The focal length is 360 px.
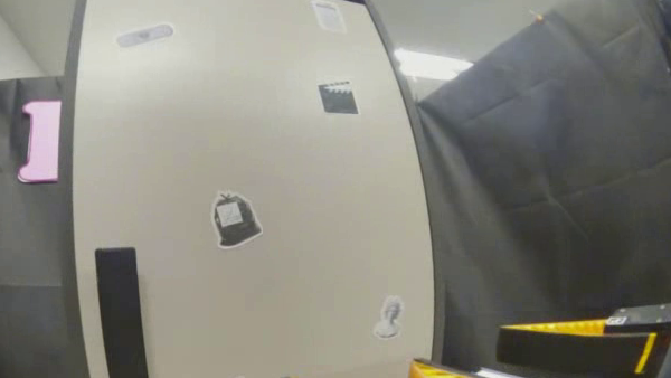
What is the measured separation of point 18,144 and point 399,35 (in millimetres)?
2892

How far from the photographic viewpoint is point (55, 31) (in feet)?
5.687

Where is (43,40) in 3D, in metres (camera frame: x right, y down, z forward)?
(-1.995, -1.335, 1.760)

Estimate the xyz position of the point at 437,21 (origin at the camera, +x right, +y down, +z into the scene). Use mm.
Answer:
(1007, -1528, 2660)

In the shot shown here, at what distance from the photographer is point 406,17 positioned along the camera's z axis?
2573mm

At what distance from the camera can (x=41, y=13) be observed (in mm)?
1515

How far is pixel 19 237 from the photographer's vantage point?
2.151ft

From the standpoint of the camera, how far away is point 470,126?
1124 millimetres

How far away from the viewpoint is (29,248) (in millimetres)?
664

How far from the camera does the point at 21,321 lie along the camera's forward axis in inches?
22.70

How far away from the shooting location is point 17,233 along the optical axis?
0.656 metres

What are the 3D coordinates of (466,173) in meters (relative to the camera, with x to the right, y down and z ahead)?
(0.437, -0.056, 1.113)

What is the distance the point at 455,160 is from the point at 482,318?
560mm

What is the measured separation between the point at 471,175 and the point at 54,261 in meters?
1.273

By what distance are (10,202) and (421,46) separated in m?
3.267

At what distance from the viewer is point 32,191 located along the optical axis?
2.389ft

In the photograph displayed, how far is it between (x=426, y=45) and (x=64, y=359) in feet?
11.351

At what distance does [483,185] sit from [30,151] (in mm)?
1439
